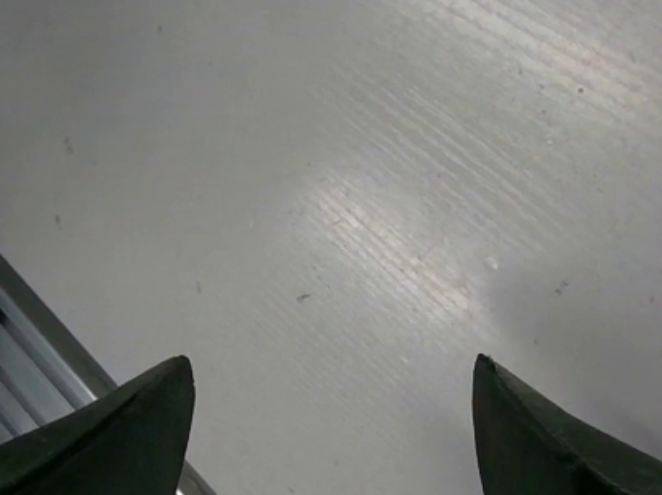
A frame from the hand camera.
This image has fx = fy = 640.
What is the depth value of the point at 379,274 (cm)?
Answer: 26.0 centimetres
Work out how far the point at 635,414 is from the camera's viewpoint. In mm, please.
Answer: 212 millimetres
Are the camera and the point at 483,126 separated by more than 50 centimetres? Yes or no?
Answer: no
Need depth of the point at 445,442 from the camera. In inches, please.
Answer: 9.7 inches
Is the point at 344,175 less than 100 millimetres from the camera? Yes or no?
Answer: no
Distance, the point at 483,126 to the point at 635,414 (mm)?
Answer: 116 millimetres
